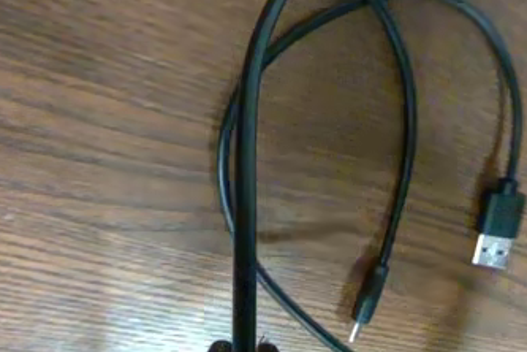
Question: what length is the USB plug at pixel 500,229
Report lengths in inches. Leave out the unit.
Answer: 1.4

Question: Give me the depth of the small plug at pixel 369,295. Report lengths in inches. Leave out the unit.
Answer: 7.2

